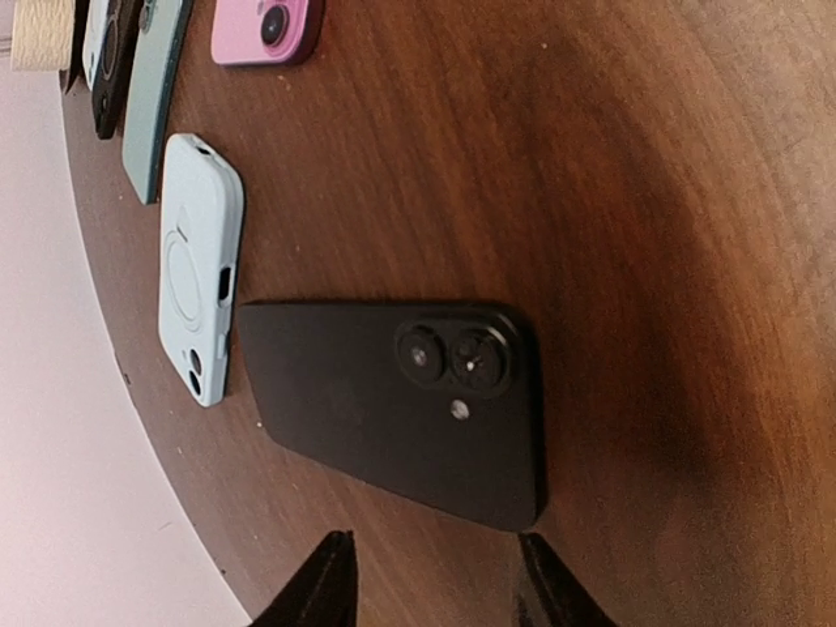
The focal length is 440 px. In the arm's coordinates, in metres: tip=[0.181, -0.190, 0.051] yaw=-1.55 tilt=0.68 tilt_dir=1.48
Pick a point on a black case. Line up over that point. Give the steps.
Black case: pixel (111, 81)
Going straight down, the gripper lands at: (511, 482)
Offset right in the picture ≈ -0.331 m
Offset up in the picture ≈ 0.176 m
Picture right, in the arm's axes = (cos(yaw), sin(yaw)) = (cos(-1.55), sin(-1.55)) = (0.021, -1.000)
Picture up, in the arm's axes = (-sin(yaw), cos(yaw)) = (1.000, 0.021)
Move = offset right × picture right + offset up × picture up = -0.331 × (0.021, -1.000) + 0.176 × (1.000, 0.021) = (0.169, 0.335) m
Target = tip + move = (0.181, -0.190) + (0.169, 0.335) = (0.350, 0.145) m
Distance to move = √(0.169² + 0.335²) = 0.375 m
Lined up to begin with (within 0.02 m)? 0.375 ≥ 0.02, so no
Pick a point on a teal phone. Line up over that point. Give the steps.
Teal phone: pixel (163, 18)
Going straight down, the gripper lands at: (511, 482)
Offset right in the picture ≈ -0.214 m
Offset up in the picture ≈ 0.184 m
Picture right, in the arm's axes = (cos(yaw), sin(yaw)) = (cos(-1.55), sin(-1.55)) = (0.021, -1.000)
Picture up, in the arm's axes = (-sin(yaw), cos(yaw)) = (1.000, 0.021)
Move = offset right × picture right + offset up × picture up = -0.214 × (0.021, -1.000) + 0.184 × (1.000, 0.021) = (0.180, 0.218) m
Target = tip + move = (0.181, -0.190) + (0.180, 0.218) = (0.361, 0.028) m
Distance to move = √(0.180² + 0.218²) = 0.283 m
Lined up to begin with (within 0.02 m)? 0.283 ≥ 0.02, so no
